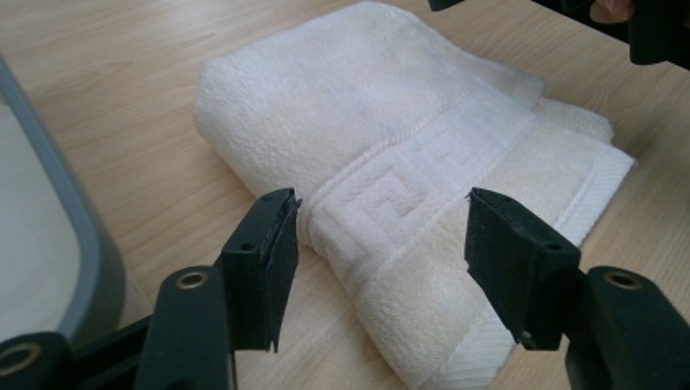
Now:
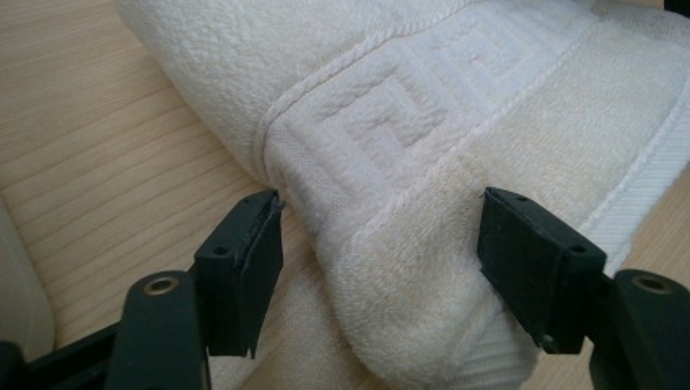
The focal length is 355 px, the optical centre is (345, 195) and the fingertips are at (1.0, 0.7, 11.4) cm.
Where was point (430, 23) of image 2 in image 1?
[414, 132]
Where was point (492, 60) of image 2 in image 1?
[457, 155]
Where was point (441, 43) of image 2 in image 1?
[422, 145]
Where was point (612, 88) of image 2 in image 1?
[542, 171]
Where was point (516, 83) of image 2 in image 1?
[475, 170]
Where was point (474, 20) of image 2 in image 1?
[444, 126]
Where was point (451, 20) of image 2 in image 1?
[428, 127]
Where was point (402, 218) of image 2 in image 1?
[401, 264]
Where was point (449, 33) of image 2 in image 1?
[427, 137]
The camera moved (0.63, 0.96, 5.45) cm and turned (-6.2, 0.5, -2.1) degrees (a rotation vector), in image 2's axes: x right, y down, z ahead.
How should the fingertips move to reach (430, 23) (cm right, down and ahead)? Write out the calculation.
Same point in image 1: (414, 132)
Lens distortion: small
Corrected for the turn = (414, 132) rotated by (6.2, -0.5, 2.1) degrees = (416, 94)
Disparity in y = 94 - 23 = 71 px
Pixels from centre = 94 - 195 = -101 px
Depth = (focal length · move down - pixels from centre · move ahead) / disparity = (355 · 0.96 - (-101) · 5.45) / 71 = (340.8 - (-550.45)) / 71 = 891.25 / 71 = 12.6 cm
Right of the camera = (x - centre x) · depth / focal length = (430 - 345) · 12.6 / 355 = 3.0 cm
Down from the camera = (y - centre y) · depth / focal length = (23 - 195) · 12.6 / 355 = -6.1 cm
From the fingertips = (right, down, depth) - fingertips = (3.0, -6.1, 12.6) - (1.0, 0.7, 11.4) = (2.0, -6.8, 1.2) cm
Between the fingers? no
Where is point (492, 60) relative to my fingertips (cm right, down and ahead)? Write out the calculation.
Same point in image 1: (457, 155)
Lens distortion: small
Corrected for the turn = (457, 155) rotated by (6.2, -0.5, 2.1) degrees = (458, 120)
Disparity in y = 120 - 60 = 60 px
Pixels from centre = 120 - 195 = -75 px
Depth = (focal length · move down - pixels from centre · move ahead) / disparity = (355 · 0.96 - (-75) · 5.45) / 60 = (340.8 - (-408.75)) / 60 = 749.55 / 60 = 12.5 cm
Right of the camera = (x - centre x) · depth / focal length = (492 - 345) · 12.5 / 355 = 5.2 cm
Down from the camera = (y - centre y) · depth / focal length = (60 - 195) · 12.5 / 355 = -4.8 cm
From the fingertips = (right, down, depth) - fingertips = (5.2, -4.8, 12.5) - (1.0, 0.7, 11.4) = (4.2, -5.5, 1.1) cm
Between the fingers? no
